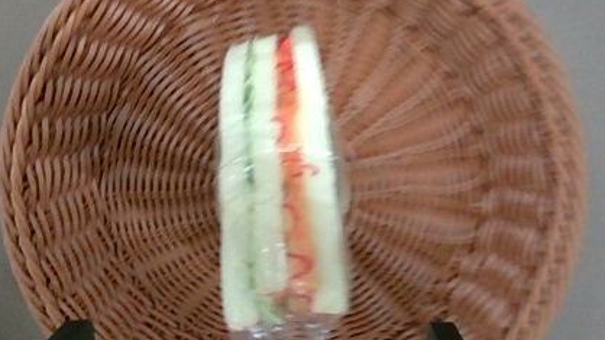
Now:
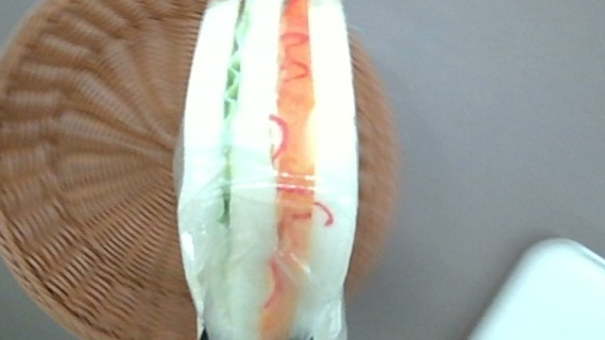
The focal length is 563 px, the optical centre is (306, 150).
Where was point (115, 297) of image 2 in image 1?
out of view
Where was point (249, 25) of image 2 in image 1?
moved
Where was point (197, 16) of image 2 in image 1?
out of view
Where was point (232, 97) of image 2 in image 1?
moved
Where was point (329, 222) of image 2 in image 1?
moved
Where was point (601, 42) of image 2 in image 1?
out of view
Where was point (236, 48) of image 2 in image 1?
moved
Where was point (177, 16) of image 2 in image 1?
out of view
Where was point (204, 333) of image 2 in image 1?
on the gripper
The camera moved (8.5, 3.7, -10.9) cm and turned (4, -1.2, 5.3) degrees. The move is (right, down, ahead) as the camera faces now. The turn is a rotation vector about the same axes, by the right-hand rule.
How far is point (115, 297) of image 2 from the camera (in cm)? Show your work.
In image 1: out of view, so can't triangulate
Depth by eye ≈ 42.4 cm
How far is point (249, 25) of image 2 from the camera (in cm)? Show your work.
In image 1: it moved, so can't triangulate
Depth by eye ≈ 16.6 cm
